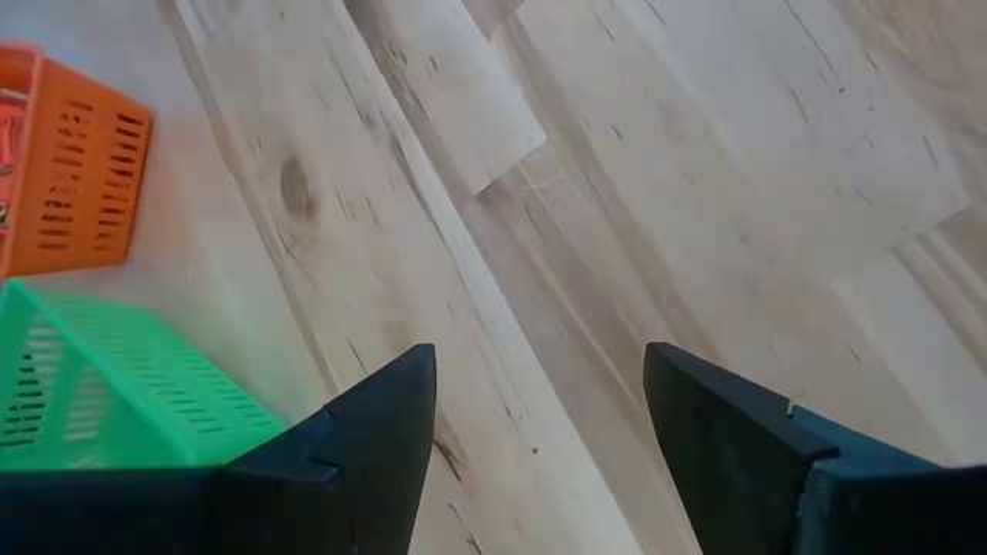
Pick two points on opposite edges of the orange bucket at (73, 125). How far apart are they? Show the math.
Real size ≈ 9.6 cm
Opposite edges: (75, 71), (75, 267)
Size in the image = 267 - 71 = 196 px
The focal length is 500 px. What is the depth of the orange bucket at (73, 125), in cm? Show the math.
Distance = focal length × real size / size in the image = 500 × 9.6 / 196 = 24.5 cm
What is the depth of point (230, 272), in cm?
24.7
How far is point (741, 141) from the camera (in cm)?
15.1
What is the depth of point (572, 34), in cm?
17.5
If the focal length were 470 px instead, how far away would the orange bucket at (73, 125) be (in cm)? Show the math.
Distance = focal length × real size / size in the image = 470 × 9.6 / 196 = 23.0 cm
